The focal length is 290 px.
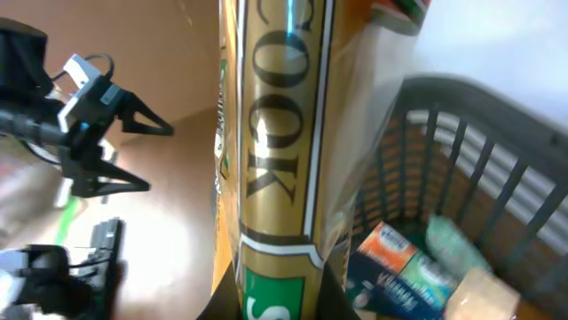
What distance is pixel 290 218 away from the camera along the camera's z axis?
0.062 meters

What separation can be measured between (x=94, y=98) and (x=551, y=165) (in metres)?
0.444

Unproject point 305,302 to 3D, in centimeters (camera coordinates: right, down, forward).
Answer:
(0.6, 3.4, 6.8)

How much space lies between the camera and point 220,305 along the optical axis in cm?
6.2

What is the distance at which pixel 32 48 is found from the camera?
0.312 meters

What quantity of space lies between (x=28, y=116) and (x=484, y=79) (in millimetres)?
612

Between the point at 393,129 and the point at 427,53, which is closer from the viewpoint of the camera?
the point at 393,129

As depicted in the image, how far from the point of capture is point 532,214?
0.919 ft

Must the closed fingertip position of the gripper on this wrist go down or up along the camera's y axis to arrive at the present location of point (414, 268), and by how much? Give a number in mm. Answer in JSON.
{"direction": "down", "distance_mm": 86}

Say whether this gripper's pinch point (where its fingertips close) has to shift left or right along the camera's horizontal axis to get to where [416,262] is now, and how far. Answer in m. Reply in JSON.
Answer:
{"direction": "right", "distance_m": 0.154}

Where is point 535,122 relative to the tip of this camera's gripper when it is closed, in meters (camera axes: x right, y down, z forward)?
(0.227, -0.068, 0.160)

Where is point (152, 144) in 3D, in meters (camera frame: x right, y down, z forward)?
(-0.402, -0.047, 0.893)

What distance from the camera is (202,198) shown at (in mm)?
680

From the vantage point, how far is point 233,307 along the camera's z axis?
0.216ft

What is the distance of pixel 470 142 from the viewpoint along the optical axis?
32.5 centimetres

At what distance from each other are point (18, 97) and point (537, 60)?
0.613 m

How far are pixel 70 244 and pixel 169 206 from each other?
25.8 cm

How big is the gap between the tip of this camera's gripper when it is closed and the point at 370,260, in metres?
0.277

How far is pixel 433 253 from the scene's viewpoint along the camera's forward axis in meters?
0.373

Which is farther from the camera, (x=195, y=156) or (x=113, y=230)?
(x=195, y=156)

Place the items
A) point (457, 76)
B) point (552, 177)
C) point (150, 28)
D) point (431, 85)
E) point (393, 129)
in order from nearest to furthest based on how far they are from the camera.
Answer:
point (552, 177)
point (431, 85)
point (393, 129)
point (457, 76)
point (150, 28)

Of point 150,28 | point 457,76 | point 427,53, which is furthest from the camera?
point 150,28

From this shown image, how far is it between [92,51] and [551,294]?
3.333ft

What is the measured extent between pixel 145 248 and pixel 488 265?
24.40 inches

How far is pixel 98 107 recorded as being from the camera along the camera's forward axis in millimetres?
330

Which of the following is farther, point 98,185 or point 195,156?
point 195,156

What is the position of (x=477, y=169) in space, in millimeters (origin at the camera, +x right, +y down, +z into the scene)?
(227, 11, 331)
